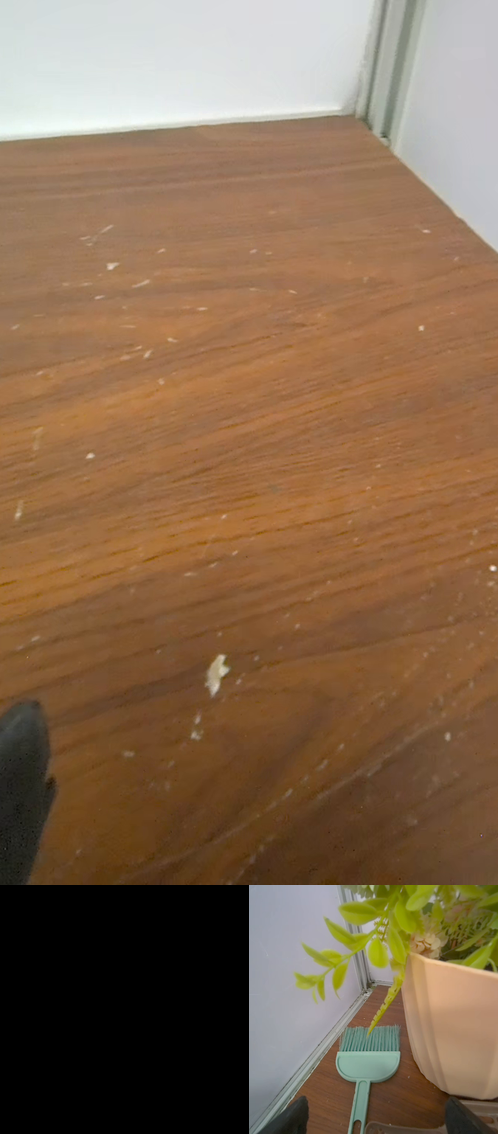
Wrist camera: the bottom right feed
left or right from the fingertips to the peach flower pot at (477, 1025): right
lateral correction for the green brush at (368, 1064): left
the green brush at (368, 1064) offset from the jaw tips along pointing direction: 12.6cm
